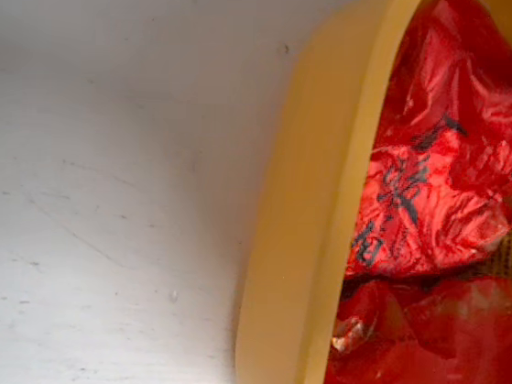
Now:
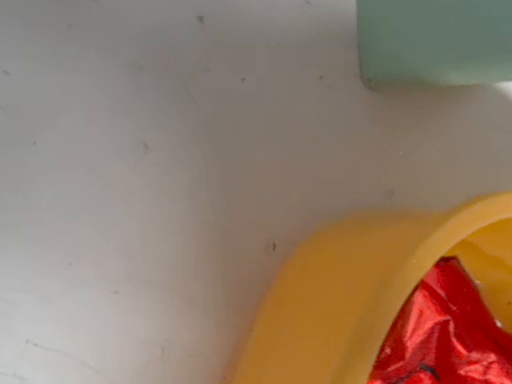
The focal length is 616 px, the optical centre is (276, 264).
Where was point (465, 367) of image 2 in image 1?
[489, 109]
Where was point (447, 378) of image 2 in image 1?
[473, 131]
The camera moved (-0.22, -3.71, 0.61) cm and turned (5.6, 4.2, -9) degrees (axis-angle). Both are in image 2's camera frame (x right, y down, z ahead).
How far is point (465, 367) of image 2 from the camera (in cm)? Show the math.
In image 1: (489, 109)
Lens distortion: small, but non-square pixels can throw off triangulation
Estimated depth ~ 15.9 cm
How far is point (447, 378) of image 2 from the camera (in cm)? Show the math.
In image 1: (473, 131)
Lens distortion: small, but non-square pixels can throw off triangulation
Estimated depth ~ 16.4 cm
